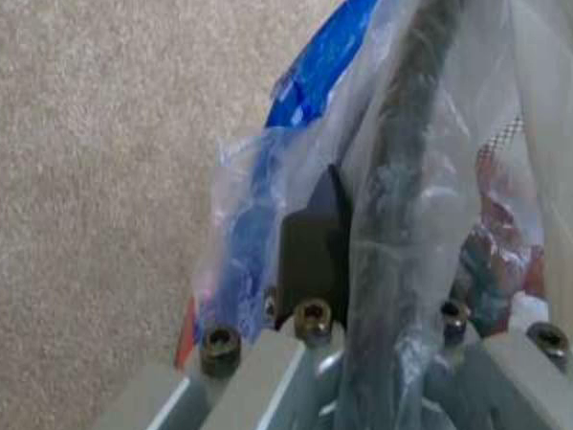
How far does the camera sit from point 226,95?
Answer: Maybe 0.472 meters.
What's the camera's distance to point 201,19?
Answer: About 0.468 meters.
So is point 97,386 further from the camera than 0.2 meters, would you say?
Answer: Yes.
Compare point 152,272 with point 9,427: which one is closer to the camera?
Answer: Point 9,427 is nearer.
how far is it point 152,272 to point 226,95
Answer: Looks like 0.151 meters.
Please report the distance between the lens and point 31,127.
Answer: Looks like 0.374 meters.
